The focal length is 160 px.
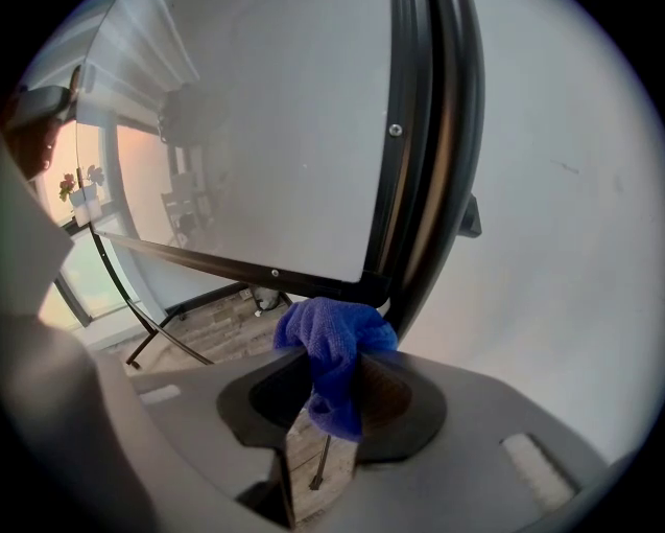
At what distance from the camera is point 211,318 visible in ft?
3.244

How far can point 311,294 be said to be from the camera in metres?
0.107

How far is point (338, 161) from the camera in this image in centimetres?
6.7

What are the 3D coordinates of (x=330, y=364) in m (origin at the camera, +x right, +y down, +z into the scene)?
(-0.001, 0.059, 0.087)

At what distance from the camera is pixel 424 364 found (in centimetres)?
6.7

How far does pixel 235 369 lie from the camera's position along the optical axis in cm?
6.1

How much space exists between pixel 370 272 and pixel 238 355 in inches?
43.29

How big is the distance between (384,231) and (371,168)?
0.103ft

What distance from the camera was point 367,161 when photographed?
0.064 meters

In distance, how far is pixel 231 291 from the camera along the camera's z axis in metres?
1.203

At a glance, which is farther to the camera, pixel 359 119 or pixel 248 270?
pixel 248 270

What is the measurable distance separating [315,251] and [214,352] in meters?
1.185

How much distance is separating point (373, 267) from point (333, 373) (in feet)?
0.226

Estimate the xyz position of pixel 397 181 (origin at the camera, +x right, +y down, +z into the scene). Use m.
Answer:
(0.030, -0.039, 0.065)

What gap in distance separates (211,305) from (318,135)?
1450mm

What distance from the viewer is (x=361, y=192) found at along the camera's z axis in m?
0.072

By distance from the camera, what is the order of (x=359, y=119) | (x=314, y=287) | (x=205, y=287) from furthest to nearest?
(x=205, y=287) → (x=314, y=287) → (x=359, y=119)

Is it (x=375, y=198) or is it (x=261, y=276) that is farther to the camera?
(x=261, y=276)

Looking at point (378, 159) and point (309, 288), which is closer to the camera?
point (378, 159)

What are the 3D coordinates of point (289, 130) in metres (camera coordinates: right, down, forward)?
(-0.022, -0.069, 0.063)

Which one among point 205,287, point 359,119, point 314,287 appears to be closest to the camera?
point 359,119

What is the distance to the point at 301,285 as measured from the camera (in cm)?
10.6
